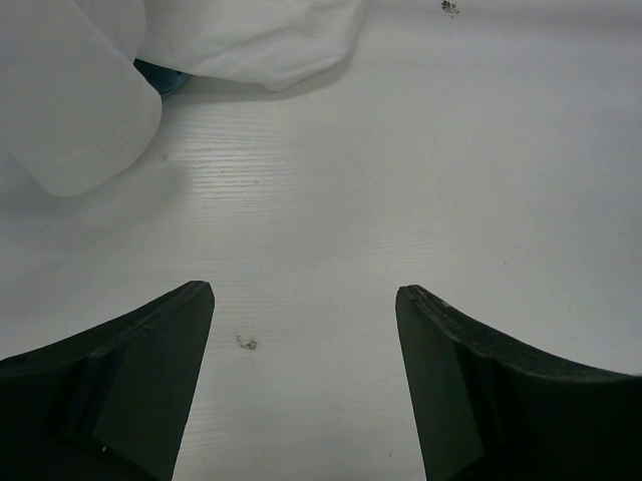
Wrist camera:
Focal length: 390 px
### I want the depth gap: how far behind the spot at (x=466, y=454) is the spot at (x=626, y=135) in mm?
306 millimeters

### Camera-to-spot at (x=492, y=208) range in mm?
354 millimeters

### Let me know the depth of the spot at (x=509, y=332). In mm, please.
345 millimeters

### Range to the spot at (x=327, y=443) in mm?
309 millimeters

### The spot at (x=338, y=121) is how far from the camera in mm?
338 millimeters

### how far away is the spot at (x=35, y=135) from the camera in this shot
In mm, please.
188 millimeters

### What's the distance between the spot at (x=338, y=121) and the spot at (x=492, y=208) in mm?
159 millimeters

